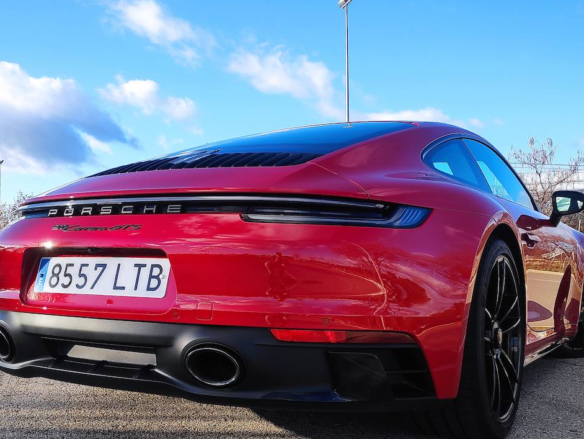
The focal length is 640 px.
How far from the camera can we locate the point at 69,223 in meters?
2.37

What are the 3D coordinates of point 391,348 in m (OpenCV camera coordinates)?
(0.31, 0.40, 2.02)

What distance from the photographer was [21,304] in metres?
2.40

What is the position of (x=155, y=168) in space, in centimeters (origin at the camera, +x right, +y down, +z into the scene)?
(-54, -20, 254)

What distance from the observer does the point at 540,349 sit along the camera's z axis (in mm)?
3497

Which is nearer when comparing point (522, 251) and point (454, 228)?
point (454, 228)

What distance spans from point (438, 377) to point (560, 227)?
2317 millimetres

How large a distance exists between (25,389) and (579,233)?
12.4 ft

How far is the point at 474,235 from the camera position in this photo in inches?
94.0

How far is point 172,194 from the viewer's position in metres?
2.19

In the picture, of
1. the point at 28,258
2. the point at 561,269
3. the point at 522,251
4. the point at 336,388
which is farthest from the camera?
the point at 561,269

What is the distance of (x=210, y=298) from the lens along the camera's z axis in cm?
203

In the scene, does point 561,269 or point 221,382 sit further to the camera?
point 561,269

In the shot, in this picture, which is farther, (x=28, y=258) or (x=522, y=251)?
(x=522, y=251)

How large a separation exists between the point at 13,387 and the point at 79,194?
1458 mm

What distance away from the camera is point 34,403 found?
2989mm

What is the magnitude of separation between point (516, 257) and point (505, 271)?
0.72 ft

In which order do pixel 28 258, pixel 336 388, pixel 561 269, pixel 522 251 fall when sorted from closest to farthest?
pixel 336 388, pixel 28 258, pixel 522 251, pixel 561 269

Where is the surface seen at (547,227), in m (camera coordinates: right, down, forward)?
(1.47, 0.05, 3.74)

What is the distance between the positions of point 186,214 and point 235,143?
2.91 ft

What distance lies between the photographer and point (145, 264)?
216cm

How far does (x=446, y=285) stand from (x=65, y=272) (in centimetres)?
136

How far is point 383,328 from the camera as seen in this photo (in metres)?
2.00
